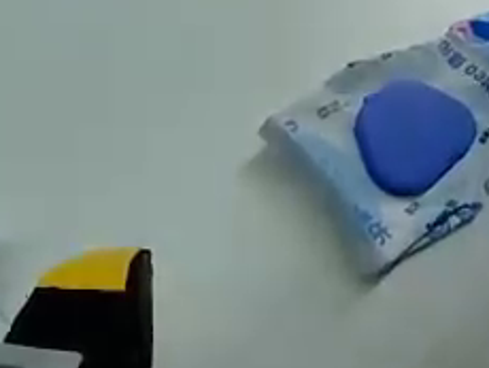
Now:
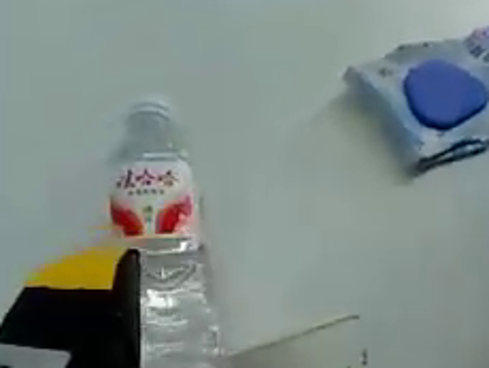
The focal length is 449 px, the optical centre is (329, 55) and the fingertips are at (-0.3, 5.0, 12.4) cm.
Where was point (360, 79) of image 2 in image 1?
[286, 137]
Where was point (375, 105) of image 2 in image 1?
[310, 176]
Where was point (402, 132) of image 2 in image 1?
[353, 217]
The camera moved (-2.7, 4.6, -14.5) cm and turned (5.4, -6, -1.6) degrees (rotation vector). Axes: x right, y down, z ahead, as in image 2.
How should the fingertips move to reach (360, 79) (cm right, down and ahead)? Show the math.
Match in image 1: (286, 137)
Lens distortion: small
With the camera's turn undone = (286, 137) rotated by (-5.4, 6, 1.6) degrees = (330, 181)
Disparity in y = 181 − 79 = 102 px
Pixels from centre = 181 − 55 = 126 px
Depth = (focal length × move down − pixels from centre × move ahead) / disparity = (449 × 4.6 − 126 × (-14.5)) / 102 = (2065.4 − (-1827)) / 102 = 3892.4 / 102 = 38.2 cm
Right of the camera = (x − centre x) × depth / focal length = (360 − 329) × 38.2 / 449 = 2.6 cm
Down from the camera = (y − centre y) × depth / focal length = (79 − 55) × 38.2 / 449 = 2.0 cm
Offset = (right, down, depth) − fingertips = (2.6, 2.0, 38.2) − (-0.3, 5.0, 12.4) = (2.9, -3.0, 25.8) cm
Between the fingers? no
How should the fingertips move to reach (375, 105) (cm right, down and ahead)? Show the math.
Match in image 1: (310, 176)
Lens distortion: small
With the camera's turn undone = (310, 176) rotated by (-5.4, 6, 1.6) degrees = (353, 223)
Disparity in y = 223 − 105 = 118 px
Pixels from centre = 223 − 55 = 168 px
Depth = (focal length × move down − pixels from centre × move ahead) / disparity = (449 × 4.6 − 168 × (-14.5)) / 118 = (2065.4 − (-2436)) / 118 = 4501.4 / 118 = 38.1 cm
Right of the camera = (x − centre x) × depth / focal length = (375 − 329) × 38.1 / 449 = 3.9 cm
Down from the camera = (y − centre y) × depth / focal length = (105 − 55) × 38.1 / 449 = 4.2 cm
Offset = (right, down, depth) − fingertips = (3.9, 4.2, 38.1) − (-0.3, 5.0, 12.4) = (4.2, -0.8, 25.7) cm
Between the fingers? no
